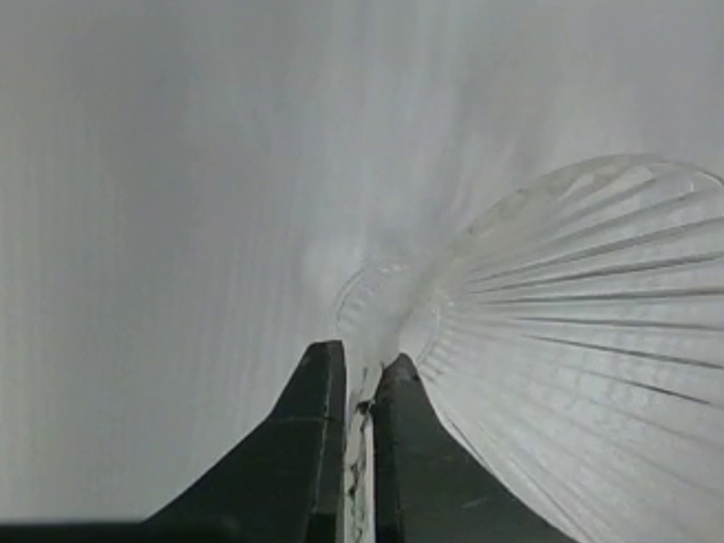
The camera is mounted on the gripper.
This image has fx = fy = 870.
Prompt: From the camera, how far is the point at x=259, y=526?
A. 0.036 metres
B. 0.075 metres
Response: B

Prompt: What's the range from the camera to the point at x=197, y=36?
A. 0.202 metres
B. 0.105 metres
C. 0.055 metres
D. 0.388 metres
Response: A

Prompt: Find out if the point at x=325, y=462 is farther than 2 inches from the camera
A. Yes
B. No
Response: A

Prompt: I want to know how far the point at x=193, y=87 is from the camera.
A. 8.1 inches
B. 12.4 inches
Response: A

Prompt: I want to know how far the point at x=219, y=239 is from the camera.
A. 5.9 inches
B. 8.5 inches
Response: B

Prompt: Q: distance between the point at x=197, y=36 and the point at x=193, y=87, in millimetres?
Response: 12 millimetres

